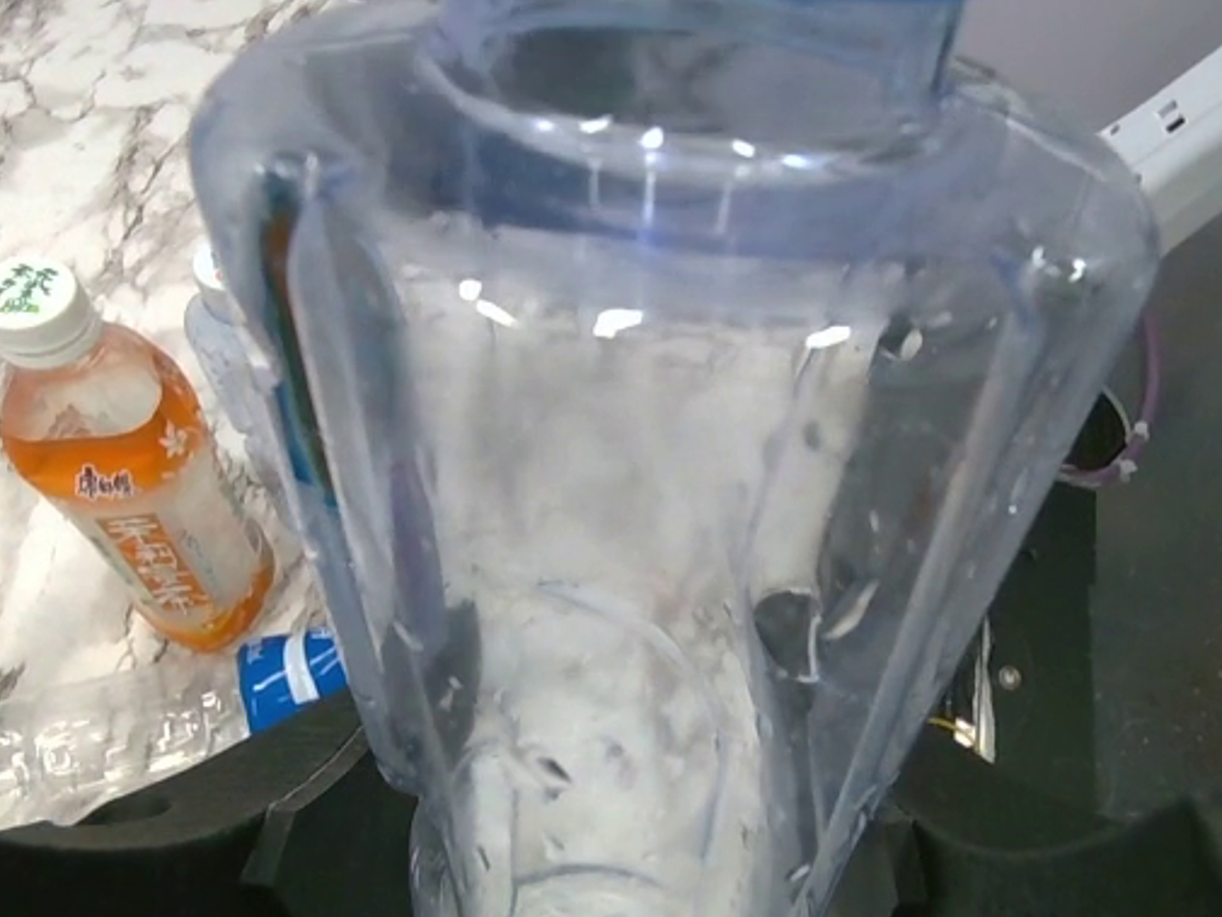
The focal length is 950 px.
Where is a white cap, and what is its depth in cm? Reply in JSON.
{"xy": [35, 313], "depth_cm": 28.2}
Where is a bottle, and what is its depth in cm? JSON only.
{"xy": [100, 422], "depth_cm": 31.7}
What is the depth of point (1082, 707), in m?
0.50
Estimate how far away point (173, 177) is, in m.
0.62
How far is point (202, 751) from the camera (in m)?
0.44
